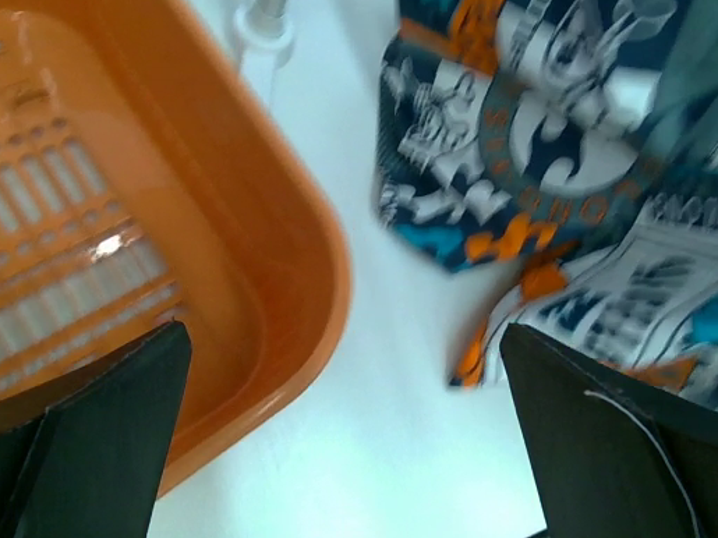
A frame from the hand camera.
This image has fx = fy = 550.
Operator: Say the depth of the spot at pixel (49, 319).
Robot: 35.8 cm
Operator: Please tell me the depth of the spot at pixel (209, 195) as seen from the camera.
Robot: 38.8 cm
Operator: Say which is more distant from the camera: the spot at pixel (214, 255) or the spot at pixel (459, 290).
Robot: the spot at pixel (459, 290)
Operator: closest to cam between the spot at pixel (650, 275) and the spot at pixel (477, 340)?
Robot: the spot at pixel (650, 275)
Operator: Please tell me the depth of the spot at pixel (180, 319) as seen from the camera.
Robot: 38.3 cm
